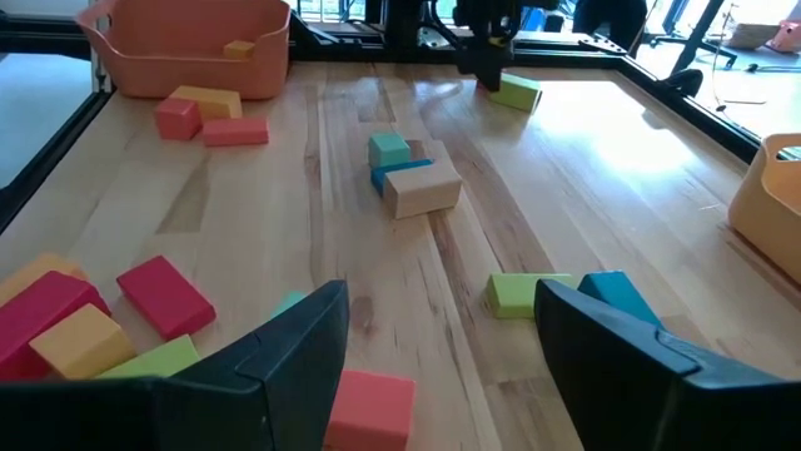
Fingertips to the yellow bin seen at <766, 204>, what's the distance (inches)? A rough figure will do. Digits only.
15
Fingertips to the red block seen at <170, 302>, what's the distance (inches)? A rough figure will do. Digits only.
8
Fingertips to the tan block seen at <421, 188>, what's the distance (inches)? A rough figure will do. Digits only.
9
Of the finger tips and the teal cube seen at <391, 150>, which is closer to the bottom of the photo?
the finger tips
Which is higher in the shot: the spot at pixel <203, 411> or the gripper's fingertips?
the gripper's fingertips
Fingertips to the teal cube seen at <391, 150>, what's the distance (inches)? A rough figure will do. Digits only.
11
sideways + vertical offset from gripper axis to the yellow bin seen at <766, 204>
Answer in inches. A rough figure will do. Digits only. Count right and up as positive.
11, -2
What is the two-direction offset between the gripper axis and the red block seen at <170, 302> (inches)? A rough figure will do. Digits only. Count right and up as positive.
-6, -3
